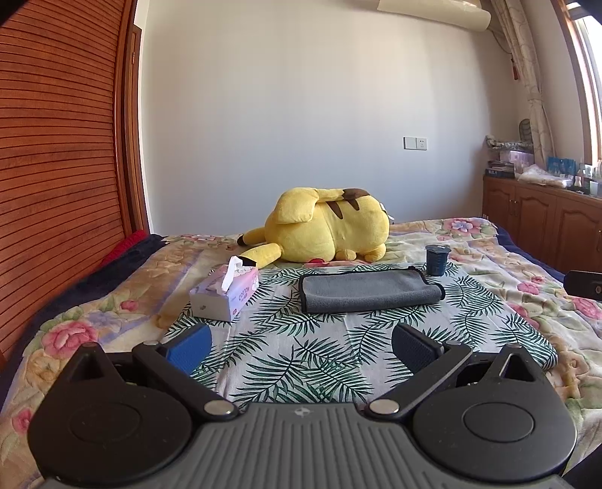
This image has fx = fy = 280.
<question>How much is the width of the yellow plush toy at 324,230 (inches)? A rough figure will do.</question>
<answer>~8 inches</answer>
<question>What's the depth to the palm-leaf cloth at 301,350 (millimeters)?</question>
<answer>~398 millimeters</answer>
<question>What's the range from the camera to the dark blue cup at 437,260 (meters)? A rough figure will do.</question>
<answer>~0.61 meters</answer>
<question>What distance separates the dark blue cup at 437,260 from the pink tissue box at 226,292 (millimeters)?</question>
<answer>~477 millimeters</answer>
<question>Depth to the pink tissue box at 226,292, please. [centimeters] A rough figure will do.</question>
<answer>~47 centimeters</answer>
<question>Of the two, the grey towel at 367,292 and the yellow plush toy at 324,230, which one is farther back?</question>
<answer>The yellow plush toy</answer>
